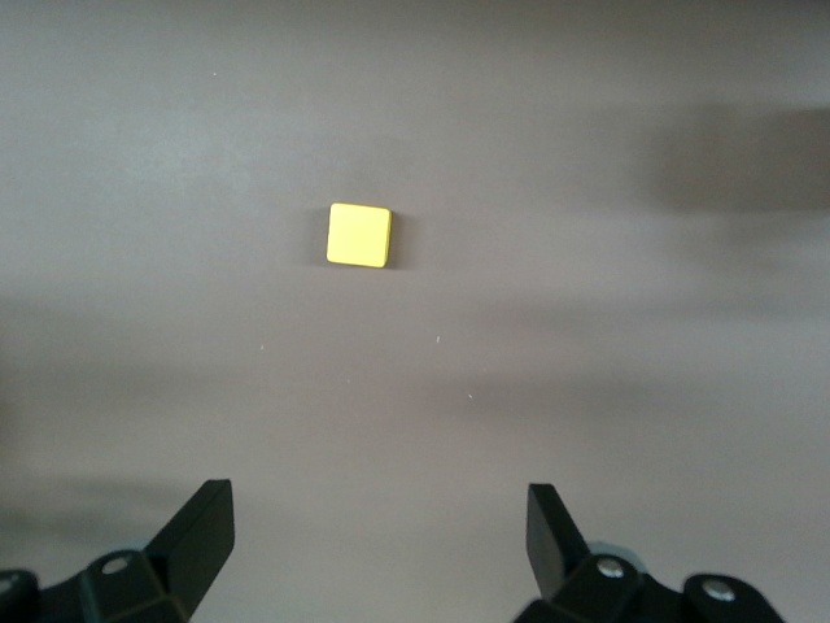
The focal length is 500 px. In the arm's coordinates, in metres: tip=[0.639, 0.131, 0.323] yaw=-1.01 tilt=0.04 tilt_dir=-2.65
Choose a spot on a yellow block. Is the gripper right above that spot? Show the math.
Yellow block: pixel (358, 227)
Going straight down, the gripper lands at: (404, 323)
Gap right in the picture ≈ -0.036 m
Gap up in the picture ≈ 0.091 m
Picture right, in the arm's axes = (cos(yaw), sin(yaw)) = (cos(-1.01), sin(-1.01)) = (0.532, -0.847)
Picture up, in the arm's axes = (-sin(yaw), cos(yaw)) = (0.847, 0.532)
Move = gap right * picture right + gap up * picture up = -0.036 * (0.532, -0.847) + 0.091 * (0.847, 0.532) = (0.058, 0.079) m
Target = tip + move = (0.639, 0.131) + (0.058, 0.079) = (0.697, 0.210) m
Distance to move = sqrt(0.058^2 + 0.079^2) = 0.098 m
Lined up (within 0.02 m)? 0.098 >= 0.02, so no
